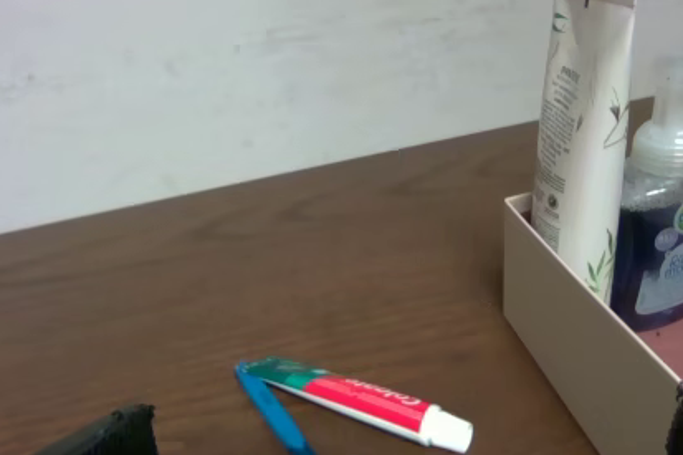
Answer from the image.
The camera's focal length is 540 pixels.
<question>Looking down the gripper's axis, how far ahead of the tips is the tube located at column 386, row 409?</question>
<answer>The tube located at column 386, row 409 is 15.0 cm ahead.</answer>
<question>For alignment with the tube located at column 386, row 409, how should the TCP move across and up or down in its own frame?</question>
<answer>Shift 0.9 cm to the left and 14.0 cm down.</answer>
